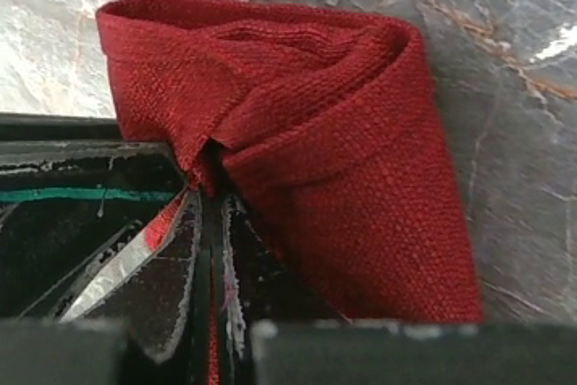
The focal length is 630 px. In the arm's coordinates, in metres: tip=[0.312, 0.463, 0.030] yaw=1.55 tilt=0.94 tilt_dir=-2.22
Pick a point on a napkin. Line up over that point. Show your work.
Napkin: at (340, 149)
Going straight down, the gripper lands at: (215, 206)
Error right in the picture ~ 0.041 m
Error up in the picture ~ 0.031 m
Picture right, in the arm's axes = (cos(yaw), sin(yaw)) = (cos(1.55), sin(1.55)) = (0.021, 1.000)
Picture up, in the arm's axes = (-sin(yaw), cos(yaw)) = (-1.000, 0.021)
Move = error right * picture right + error up * picture up = 0.041 * (0.021, 1.000) + 0.031 * (-1.000, 0.021) = (-0.030, 0.042) m
Goal = tip + move = (0.312, 0.463) + (-0.030, 0.042) = (0.282, 0.505) m
Distance to move = sqrt((-0.030)**2 + 0.042**2) = 0.052 m
Lined up before the move (within 0.02 m)? 0.052 >= 0.02, so no
